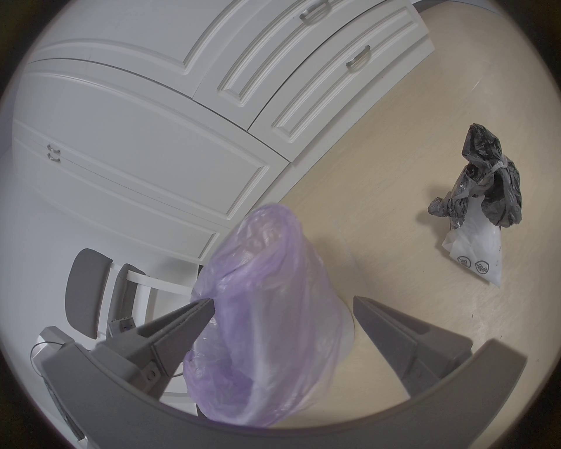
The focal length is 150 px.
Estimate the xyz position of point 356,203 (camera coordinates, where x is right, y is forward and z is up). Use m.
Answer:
(0.189, 0.348, 0.054)

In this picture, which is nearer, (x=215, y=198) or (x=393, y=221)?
(x=393, y=221)

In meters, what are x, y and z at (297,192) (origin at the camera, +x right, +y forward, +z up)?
(0.062, 0.553, 0.119)

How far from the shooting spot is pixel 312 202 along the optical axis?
473 millimetres

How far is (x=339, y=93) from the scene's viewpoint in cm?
33.9

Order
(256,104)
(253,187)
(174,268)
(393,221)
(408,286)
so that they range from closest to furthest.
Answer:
(408,286)
(393,221)
(256,104)
(253,187)
(174,268)

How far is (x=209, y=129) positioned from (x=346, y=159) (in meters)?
0.418

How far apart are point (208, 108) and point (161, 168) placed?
259 millimetres

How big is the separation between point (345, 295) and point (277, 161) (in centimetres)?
44.1

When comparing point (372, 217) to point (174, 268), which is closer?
point (372, 217)

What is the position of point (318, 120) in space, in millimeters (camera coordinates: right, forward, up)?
(117, 400, 319)

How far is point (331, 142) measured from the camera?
46.7 cm

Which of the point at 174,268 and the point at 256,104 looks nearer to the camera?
the point at 256,104

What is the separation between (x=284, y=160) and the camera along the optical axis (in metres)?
0.491

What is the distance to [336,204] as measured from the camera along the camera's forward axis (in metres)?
0.397

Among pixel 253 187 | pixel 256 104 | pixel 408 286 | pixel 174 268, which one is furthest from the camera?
pixel 174 268

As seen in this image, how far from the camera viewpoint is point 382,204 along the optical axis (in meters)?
0.296

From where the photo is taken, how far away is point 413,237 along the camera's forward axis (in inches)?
8.90

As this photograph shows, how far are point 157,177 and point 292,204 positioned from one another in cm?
50.6

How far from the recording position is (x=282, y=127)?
406mm

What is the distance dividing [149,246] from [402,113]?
3.968ft

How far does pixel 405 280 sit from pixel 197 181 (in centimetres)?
63.9

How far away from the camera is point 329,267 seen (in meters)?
0.353
